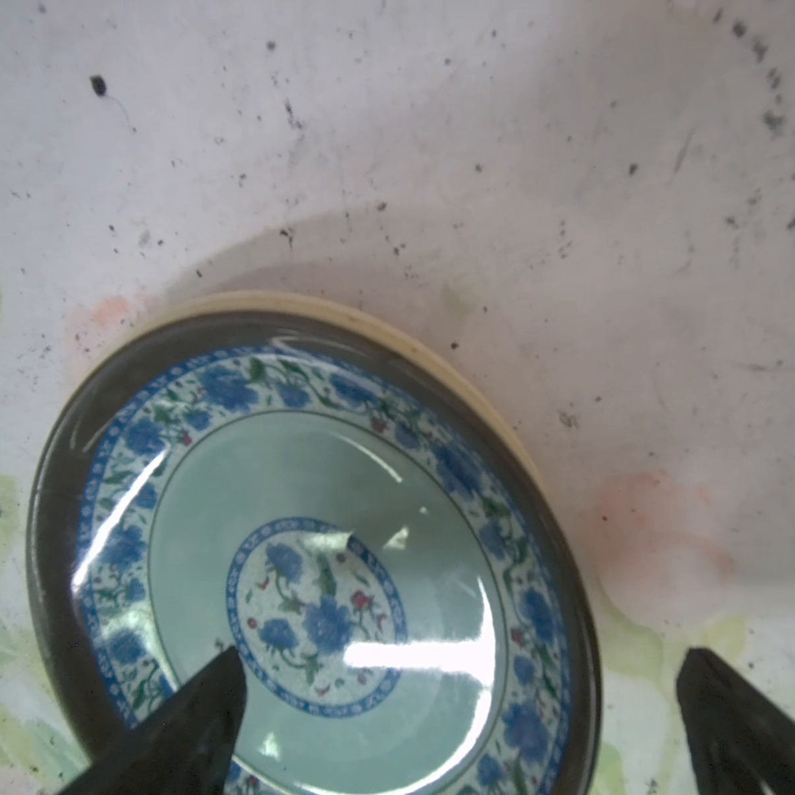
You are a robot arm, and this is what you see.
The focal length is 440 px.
* **the blue patterned plate at column 301, row 523 left/right of gripper:** left
* **lens-to-blue patterned plate at column 301, row 523 distance:** 11.5 centimetres
* **Wrist image vertical direction from the gripper axis for the blue patterned plate at column 301, row 523:** up
